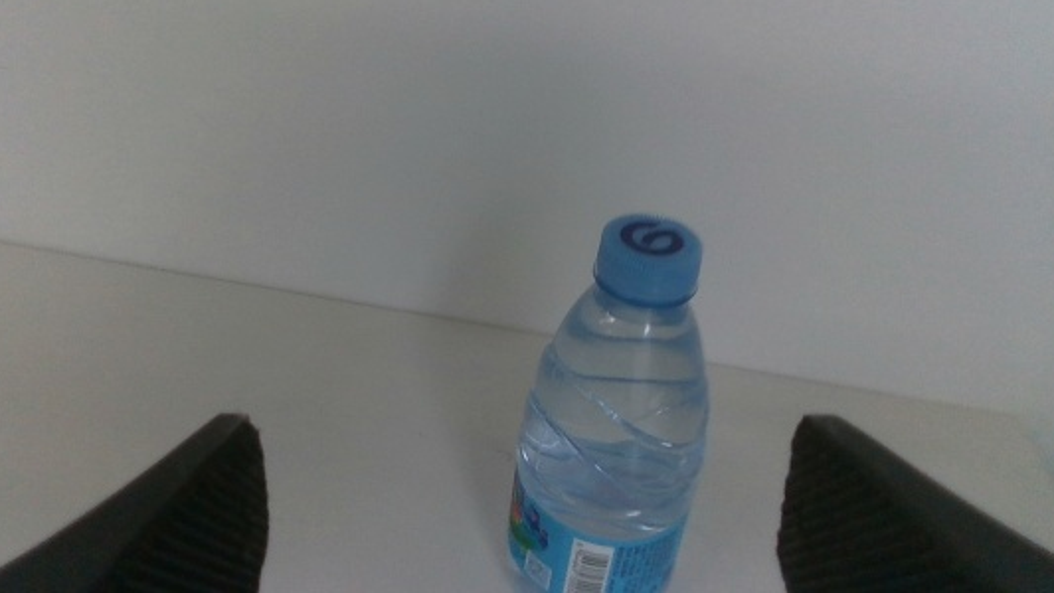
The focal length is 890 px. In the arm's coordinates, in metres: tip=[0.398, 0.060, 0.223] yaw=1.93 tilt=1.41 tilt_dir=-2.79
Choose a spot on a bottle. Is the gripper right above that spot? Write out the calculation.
Bottle: pixel (617, 416)
Where the gripper would land: below the image
Offset right in the image ≈ 0.049 m
Offset up in the image ≈ 0.149 m
Image right, in the arm's axes = (cos(yaw), sin(yaw)) = (cos(1.93), sin(1.93)) = (-0.352, 0.936)
Image up, in the arm's axes = (-sin(yaw), cos(yaw)) = (-0.936, -0.352)
Move = offset right × image right + offset up × image up = 0.049 × (-0.352, 0.936) + 0.149 × (-0.936, -0.352) = (-0.157, -0.007) m
Goal = tip + move = (0.398, 0.060) + (-0.157, -0.007) = (0.241, 0.053) m
Length of the move = √((-0.157)² + (-0.007)²) = 0.157 m
Lined up (within 0.02 m)? 0.157 ≥ 0.02, so no
